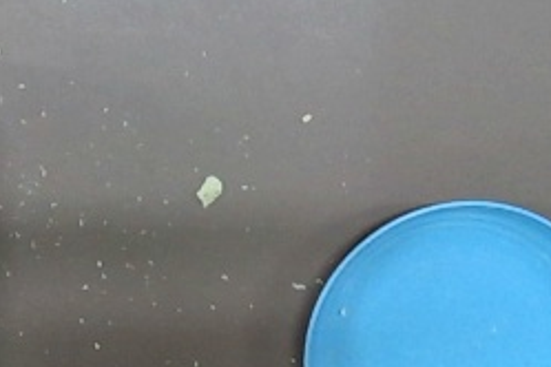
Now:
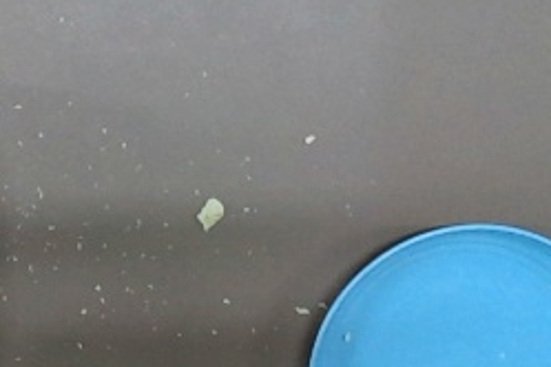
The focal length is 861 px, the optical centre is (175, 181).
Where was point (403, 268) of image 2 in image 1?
[398, 245]
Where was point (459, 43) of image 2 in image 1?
[452, 24]
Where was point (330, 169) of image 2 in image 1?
[327, 147]
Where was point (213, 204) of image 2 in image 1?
[212, 181]
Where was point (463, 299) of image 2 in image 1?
[456, 275]
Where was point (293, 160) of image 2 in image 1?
[290, 138]
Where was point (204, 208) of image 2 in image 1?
[203, 186]
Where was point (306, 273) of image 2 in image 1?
[303, 249]
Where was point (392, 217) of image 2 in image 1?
[387, 195]
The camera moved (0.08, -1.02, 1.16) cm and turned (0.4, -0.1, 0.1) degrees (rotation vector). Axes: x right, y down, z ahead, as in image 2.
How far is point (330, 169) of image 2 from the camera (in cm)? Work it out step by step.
In image 1: (327, 147)
Lens distortion: small
With the camera's turn undone = (327, 147) rotated by (-0.4, 0.1, -0.1) degrees = (328, 153)
Disparity in y = 153 - 169 = -16 px
Pixels from centre = 153 - 181 = -28 px
Depth = (focal length · move down - pixels from centre · move ahead) / disparity = (861 · (-1.02) - (-28) · 1.16) / (-16) = (-878.22 - (-32.48)) / (-16) = -845.74 / (-16) = 52.9 cm
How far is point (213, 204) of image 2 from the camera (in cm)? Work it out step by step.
In image 1: (212, 181)
Lens distortion: small
With the camera's turn undone = (212, 181) rotated by (-0.4, 0.1, -0.1) degrees = (214, 187)
Disparity in y = 187 - 204 = -17 px
Pixels from centre = 187 - 181 = 6 px
Depth = (focal length · move down - pixels from centre · move ahead) / disparity = (861 · (-1.02) - 6 · 1.16) / (-17) = (-878.22 - 6.96) / (-17) = -885.18 / (-17) = 52.1 cm
